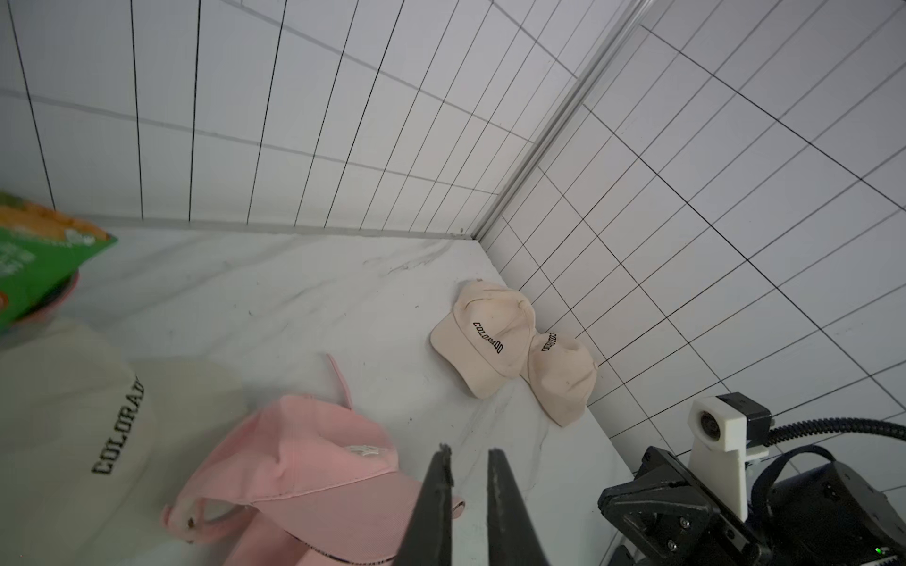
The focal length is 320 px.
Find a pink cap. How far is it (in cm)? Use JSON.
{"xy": [306, 462], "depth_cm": 29.1}
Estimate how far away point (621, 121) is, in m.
0.683
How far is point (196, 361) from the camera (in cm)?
37.0
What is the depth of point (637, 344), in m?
0.691
